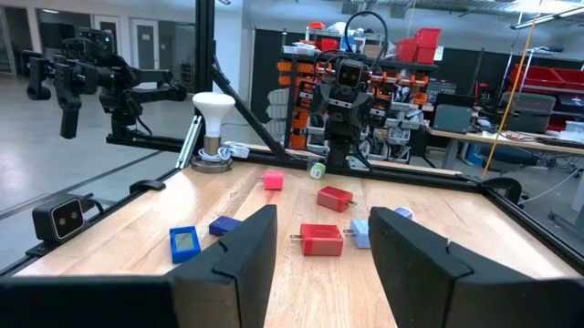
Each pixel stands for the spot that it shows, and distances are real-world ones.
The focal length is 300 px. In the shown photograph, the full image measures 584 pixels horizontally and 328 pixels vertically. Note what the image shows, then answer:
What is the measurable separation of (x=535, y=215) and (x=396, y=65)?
6.296ft

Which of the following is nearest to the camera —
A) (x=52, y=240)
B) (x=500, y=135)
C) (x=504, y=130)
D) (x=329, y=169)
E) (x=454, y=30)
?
(x=52, y=240)

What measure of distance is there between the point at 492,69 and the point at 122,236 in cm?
552.7

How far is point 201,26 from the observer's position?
0.694 m

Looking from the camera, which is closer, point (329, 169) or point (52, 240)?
point (52, 240)

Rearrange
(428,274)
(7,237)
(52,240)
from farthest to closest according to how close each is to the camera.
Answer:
(7,237) → (52,240) → (428,274)

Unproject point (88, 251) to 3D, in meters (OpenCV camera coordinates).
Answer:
(-0.262, 0.108, 0.373)

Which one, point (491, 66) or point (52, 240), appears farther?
point (491, 66)

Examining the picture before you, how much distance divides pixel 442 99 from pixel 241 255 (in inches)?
93.98

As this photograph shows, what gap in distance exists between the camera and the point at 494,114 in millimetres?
2661

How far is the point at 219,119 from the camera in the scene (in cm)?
67.5

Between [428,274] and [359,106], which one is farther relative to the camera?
[359,106]

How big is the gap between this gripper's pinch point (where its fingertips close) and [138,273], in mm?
322

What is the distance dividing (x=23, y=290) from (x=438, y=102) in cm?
241.2

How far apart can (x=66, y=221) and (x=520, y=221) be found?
769 mm

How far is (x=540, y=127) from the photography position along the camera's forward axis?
280.9 cm

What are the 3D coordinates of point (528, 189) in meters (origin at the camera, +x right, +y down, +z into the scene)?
(2.581, 0.253, 3.223)

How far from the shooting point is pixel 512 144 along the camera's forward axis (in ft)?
6.812

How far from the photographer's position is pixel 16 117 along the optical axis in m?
4.237

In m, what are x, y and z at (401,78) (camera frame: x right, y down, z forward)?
(0.790, -0.641, 2.161)

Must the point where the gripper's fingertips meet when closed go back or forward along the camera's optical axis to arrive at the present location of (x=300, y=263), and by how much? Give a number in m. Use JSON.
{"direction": "forward", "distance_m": 0.284}

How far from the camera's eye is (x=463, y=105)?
6.920 feet

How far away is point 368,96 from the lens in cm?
56.5

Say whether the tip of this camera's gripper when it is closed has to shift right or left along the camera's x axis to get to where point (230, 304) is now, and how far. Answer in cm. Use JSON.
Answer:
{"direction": "left", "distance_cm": 2.2}

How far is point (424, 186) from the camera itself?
0.739m

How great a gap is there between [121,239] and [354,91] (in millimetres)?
469

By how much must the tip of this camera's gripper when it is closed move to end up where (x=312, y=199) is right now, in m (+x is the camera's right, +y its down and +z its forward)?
(0.026, 0.050, 0.484)
